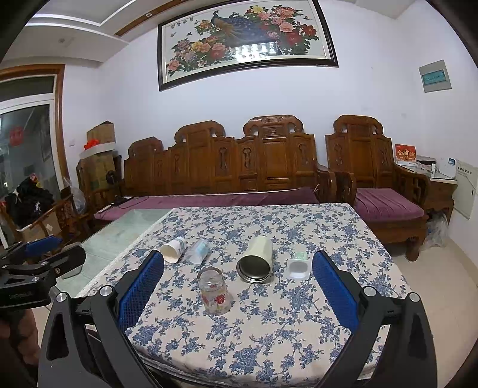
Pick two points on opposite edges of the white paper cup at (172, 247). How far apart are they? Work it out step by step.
Actual size: about 6.2 cm
Edges: (169, 241), (179, 258)
Apparent size = sqrt((179 - 169)^2 + (258 - 241)^2) = 20 px
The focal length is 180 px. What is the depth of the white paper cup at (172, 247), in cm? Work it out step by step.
Depth = focal length * actual size / apparent size = 180 * 6.2 / 20 = 55.8 cm
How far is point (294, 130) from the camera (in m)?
1.47
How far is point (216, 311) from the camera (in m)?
0.36
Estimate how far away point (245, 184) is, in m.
1.61
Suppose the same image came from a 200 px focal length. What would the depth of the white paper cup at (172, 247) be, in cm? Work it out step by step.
Depth = focal length * actual size / apparent size = 200 * 6.2 / 20 = 62.0 cm
